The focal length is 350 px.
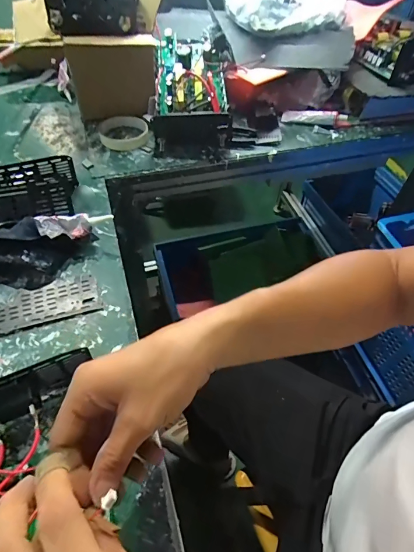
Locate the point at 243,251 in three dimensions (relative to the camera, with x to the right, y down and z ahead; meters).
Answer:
(0.114, -0.076, 1.088)

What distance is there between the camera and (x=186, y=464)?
0.92 meters

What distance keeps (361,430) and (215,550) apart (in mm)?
618

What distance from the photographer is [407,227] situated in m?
0.73

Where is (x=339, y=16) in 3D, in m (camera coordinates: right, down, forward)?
(0.271, -0.530, 0.710)

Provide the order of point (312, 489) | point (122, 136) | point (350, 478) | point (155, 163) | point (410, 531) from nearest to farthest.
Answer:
point (410, 531) < point (350, 478) < point (312, 489) < point (155, 163) < point (122, 136)

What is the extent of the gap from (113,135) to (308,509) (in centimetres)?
64.1

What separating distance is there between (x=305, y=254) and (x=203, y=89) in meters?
0.67

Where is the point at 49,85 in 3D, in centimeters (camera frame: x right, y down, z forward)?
(-32.5, -39.4, 72.0)

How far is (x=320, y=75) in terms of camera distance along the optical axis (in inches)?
24.81

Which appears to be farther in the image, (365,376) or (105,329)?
(365,376)

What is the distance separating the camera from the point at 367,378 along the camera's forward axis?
0.86 meters

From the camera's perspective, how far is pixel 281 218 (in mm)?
1589

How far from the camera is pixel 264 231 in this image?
3.733 feet

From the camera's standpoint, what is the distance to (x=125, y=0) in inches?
20.01

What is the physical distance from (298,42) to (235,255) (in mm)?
566

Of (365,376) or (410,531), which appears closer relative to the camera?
(410,531)

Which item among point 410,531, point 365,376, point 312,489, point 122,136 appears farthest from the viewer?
point 365,376

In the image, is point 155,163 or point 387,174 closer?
point 155,163

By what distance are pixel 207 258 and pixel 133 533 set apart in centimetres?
88.4

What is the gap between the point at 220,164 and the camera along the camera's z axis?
1.946 feet

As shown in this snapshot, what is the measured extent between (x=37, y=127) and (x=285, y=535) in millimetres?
787

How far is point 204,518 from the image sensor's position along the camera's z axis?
0.87m
